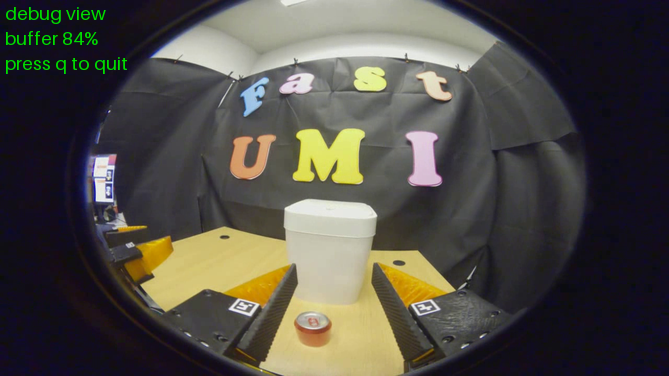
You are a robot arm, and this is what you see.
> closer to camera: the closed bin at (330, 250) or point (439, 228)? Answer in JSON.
{"answer": "closed bin at (330, 250)"}
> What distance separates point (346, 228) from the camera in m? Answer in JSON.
{"answer_m": 0.311}
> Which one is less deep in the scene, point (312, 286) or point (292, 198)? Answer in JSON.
{"answer": "point (312, 286)"}
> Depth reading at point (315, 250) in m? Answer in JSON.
{"answer_m": 0.323}
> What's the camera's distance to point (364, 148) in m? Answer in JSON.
{"answer_m": 0.750}
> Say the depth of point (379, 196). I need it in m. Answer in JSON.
{"answer_m": 0.736}
